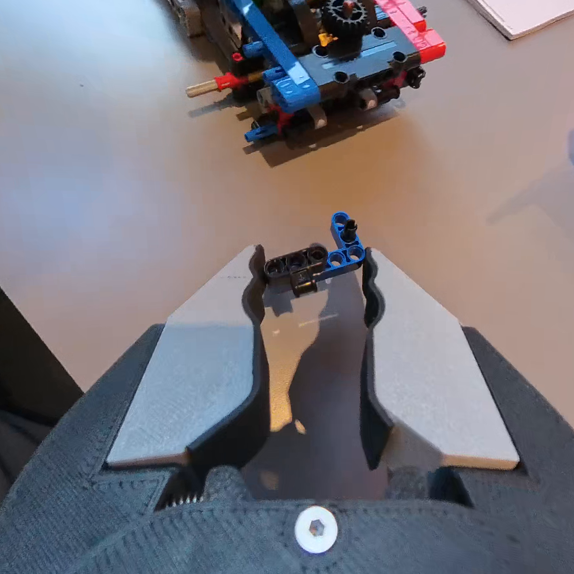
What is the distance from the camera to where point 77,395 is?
1.145ft

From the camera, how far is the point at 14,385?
345 millimetres

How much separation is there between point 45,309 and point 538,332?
8.88 inches

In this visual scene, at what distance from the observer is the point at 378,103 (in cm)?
19.3

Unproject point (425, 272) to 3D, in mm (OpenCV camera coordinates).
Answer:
(71, -8, 175)

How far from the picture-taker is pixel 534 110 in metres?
0.220

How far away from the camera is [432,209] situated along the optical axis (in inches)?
7.41

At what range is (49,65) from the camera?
197mm

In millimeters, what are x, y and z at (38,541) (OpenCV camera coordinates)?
(-36, 37, 55)

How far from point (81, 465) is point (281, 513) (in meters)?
0.037

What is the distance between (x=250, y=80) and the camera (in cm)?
18.6

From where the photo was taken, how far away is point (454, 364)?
7.9 centimetres

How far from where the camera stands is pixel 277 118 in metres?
0.176

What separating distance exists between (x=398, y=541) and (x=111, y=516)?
0.141 feet

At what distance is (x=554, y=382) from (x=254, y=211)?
167 mm

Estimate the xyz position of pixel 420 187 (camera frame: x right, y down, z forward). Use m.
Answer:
(0.075, -0.056, 0.192)

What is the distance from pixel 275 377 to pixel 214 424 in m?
0.085
